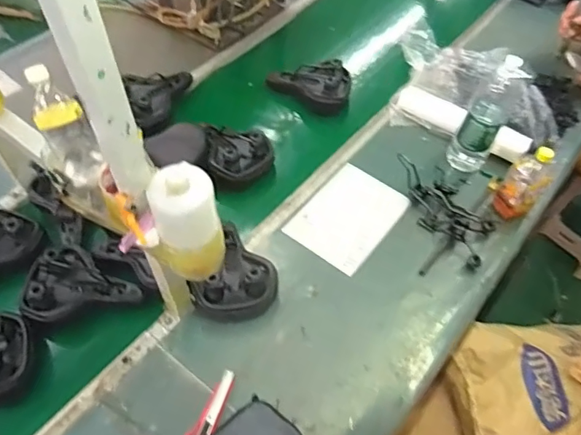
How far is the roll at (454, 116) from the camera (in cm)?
140.3
